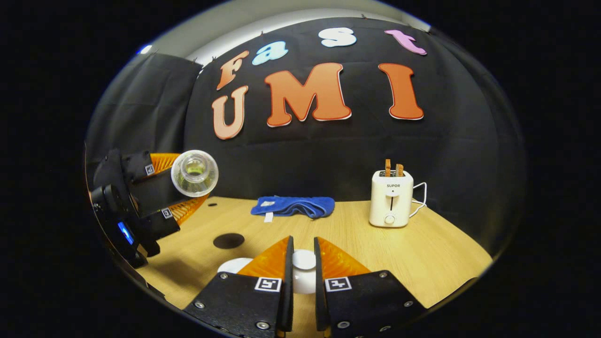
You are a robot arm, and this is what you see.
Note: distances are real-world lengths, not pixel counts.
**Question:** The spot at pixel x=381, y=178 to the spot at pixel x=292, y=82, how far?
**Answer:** 56.1 cm.

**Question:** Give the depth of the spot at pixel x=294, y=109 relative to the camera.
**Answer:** 57.1 cm.

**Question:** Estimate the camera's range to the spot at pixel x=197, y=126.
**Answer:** 79.2 cm.

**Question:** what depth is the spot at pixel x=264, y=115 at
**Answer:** 62.7 cm.

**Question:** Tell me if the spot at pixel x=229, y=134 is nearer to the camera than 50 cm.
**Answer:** No.

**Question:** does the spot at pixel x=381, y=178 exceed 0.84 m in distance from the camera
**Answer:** No.

